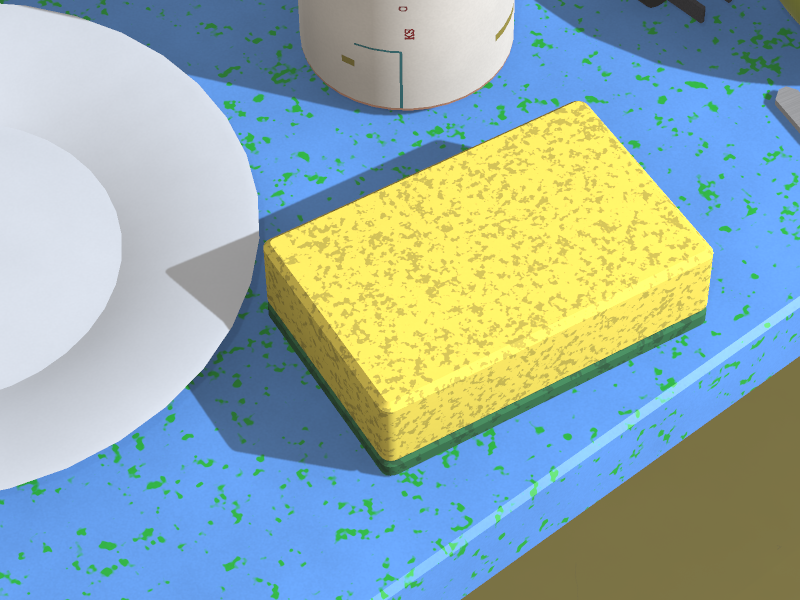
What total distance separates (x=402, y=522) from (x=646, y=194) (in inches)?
4.59

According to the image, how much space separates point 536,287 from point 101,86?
161 mm

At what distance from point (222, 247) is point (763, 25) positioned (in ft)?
0.630

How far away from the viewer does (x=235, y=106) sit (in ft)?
2.740

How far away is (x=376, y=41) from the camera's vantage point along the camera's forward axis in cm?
80.6

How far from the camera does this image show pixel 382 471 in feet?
2.454

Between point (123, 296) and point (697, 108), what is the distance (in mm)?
186

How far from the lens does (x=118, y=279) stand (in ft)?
2.585

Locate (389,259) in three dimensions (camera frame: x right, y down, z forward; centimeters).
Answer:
(-0.3, -1.1, 75.5)

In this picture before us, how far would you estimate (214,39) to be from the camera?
853mm

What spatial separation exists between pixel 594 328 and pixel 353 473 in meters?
0.077

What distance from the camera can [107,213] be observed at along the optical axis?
80.4cm

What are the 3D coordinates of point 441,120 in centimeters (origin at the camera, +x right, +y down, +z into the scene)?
(1.3, -5.4, 83.1)

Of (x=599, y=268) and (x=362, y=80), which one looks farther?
(x=362, y=80)

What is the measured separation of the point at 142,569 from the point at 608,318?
143mm

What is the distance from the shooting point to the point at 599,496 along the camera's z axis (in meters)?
0.776

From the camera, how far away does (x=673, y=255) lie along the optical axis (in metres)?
0.755

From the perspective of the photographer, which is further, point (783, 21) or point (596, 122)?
point (783, 21)

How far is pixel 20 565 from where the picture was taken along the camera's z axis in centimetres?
73.2

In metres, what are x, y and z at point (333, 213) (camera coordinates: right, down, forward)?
(-0.019, -0.024, 0.766)
